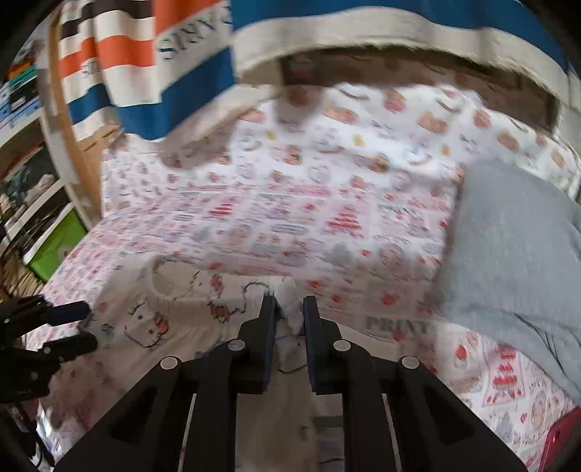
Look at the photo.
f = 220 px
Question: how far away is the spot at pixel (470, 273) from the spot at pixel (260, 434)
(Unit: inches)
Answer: 7.1 in

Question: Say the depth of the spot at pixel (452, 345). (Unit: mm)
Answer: 128 mm

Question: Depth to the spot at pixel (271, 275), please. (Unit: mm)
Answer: 211 mm

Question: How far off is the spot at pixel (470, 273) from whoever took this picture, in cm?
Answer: 12.5 cm

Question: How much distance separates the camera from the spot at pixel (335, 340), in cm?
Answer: 8.2 cm

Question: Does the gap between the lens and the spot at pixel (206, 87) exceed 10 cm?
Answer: yes

